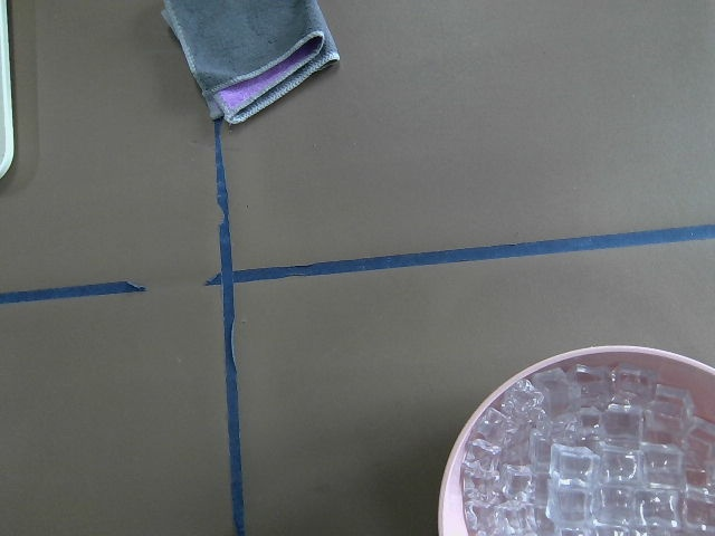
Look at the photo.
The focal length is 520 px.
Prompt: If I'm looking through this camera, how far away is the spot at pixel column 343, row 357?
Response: I'd say 40.8 cm.

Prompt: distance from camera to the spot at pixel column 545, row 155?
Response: About 39.4 cm.

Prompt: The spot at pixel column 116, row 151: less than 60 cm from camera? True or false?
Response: true

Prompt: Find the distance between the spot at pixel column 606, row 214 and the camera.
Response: Close to 38.4 cm.

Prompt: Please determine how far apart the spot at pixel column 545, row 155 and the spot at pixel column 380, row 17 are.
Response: Approximately 17.6 cm.

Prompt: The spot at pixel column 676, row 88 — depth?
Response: Somewhere near 38.2 cm.

